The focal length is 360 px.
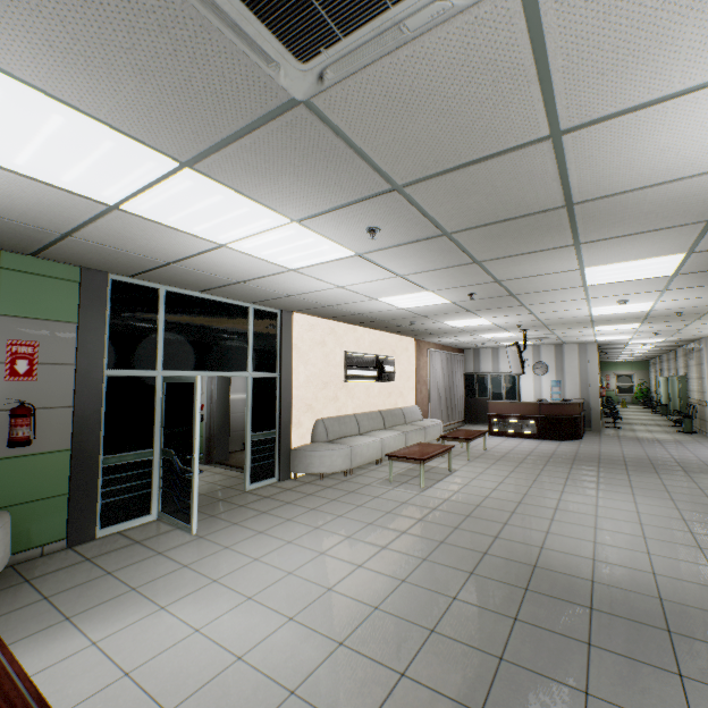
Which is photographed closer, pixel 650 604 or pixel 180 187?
pixel 180 187

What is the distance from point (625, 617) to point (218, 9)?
458 cm

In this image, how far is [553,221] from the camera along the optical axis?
3153 mm

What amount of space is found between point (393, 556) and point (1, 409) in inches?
174

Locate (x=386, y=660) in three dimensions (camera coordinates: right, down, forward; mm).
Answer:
(222, 2100, 2483)

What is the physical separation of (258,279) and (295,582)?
3.62m

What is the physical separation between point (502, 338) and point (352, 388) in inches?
239

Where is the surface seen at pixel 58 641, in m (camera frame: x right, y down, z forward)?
(-2.18, 2.12, 2.70)

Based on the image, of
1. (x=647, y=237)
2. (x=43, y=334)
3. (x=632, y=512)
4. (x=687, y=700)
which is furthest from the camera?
(x=632, y=512)

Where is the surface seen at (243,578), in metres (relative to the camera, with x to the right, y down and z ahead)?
(-1.07, 2.18, 3.54)

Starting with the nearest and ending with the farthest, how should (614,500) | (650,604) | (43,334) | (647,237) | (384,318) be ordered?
(650,604) → (647,237) → (43,334) → (614,500) → (384,318)

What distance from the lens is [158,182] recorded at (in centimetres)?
256

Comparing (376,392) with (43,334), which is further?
(376,392)

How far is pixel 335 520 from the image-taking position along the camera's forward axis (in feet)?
16.4

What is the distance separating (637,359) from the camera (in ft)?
80.3

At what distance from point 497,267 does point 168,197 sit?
3576mm

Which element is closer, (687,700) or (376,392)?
(687,700)

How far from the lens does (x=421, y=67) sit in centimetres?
160

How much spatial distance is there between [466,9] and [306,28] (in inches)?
23.7

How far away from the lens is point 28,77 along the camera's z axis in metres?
1.66

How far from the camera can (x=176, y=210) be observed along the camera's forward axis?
2955 mm

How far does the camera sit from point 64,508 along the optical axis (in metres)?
4.22

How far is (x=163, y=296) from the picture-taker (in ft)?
17.3
